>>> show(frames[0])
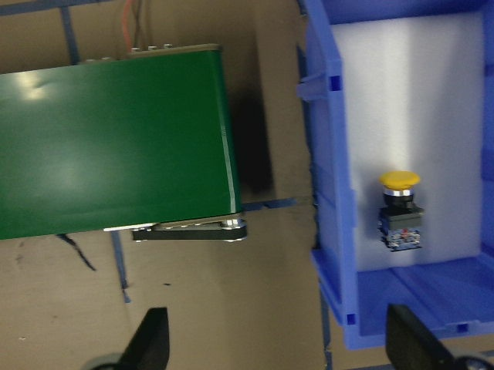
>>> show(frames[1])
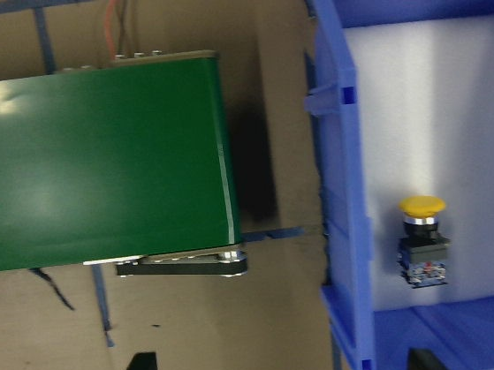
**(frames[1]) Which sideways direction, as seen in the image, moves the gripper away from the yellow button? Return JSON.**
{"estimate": "left"}

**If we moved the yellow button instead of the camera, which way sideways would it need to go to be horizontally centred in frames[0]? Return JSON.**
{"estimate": "left"}

